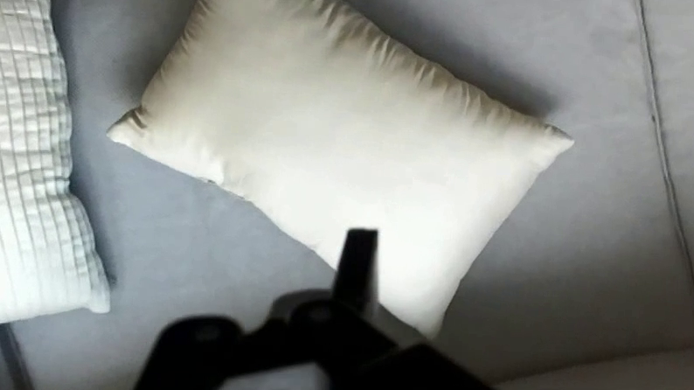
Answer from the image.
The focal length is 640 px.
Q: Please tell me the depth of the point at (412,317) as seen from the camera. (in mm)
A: It's 696 millimeters away.
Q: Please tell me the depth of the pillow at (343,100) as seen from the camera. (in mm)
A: It's 638 millimeters away.
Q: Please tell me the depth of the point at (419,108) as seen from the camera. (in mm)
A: It's 639 millimeters away.
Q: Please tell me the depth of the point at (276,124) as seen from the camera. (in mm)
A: It's 647 millimeters away.
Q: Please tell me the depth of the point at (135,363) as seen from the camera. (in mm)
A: It's 835 millimeters away.
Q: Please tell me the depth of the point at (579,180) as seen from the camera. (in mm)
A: It's 756 millimeters away.
